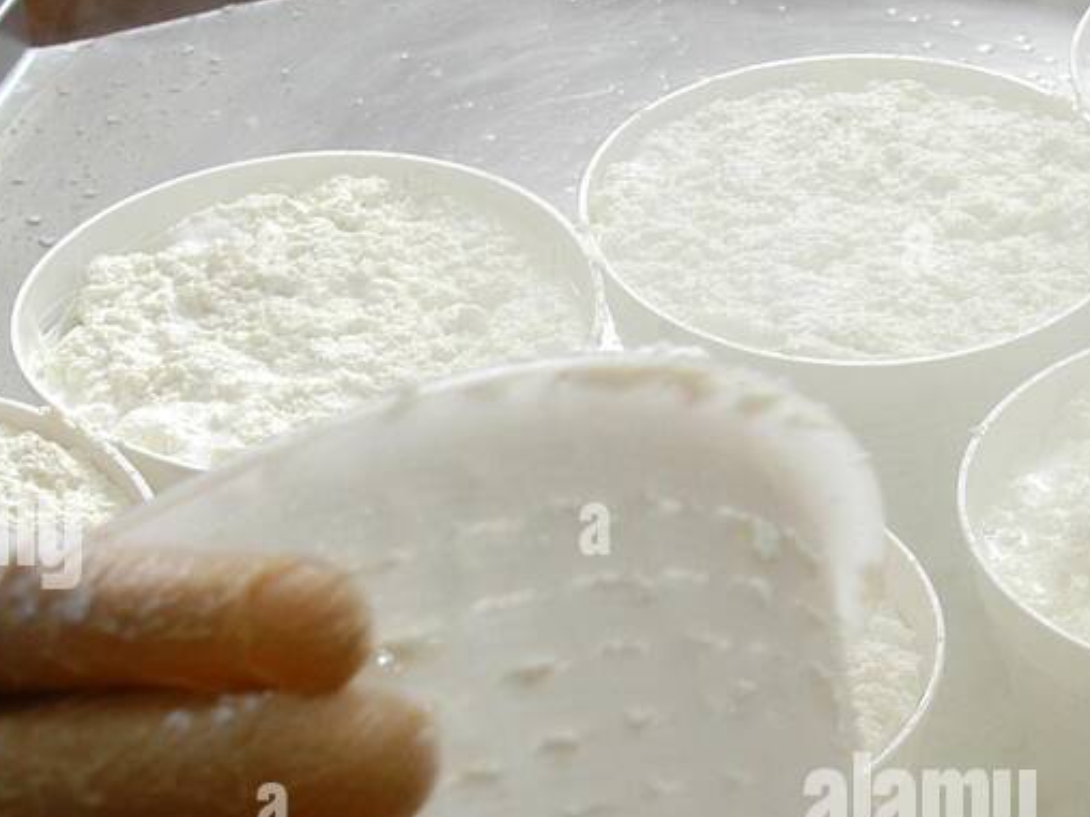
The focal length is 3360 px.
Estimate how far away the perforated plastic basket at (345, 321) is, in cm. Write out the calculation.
Opposite edges: (22, 377), (556, 208)
True span ≈ 16.9 cm
Span in the image = √((556 − 22)² + (377 − 208)²) = 560 px
Depth = focal length × true span / span in the image = 3360 × 16.9 / 560 = 101.4 cm
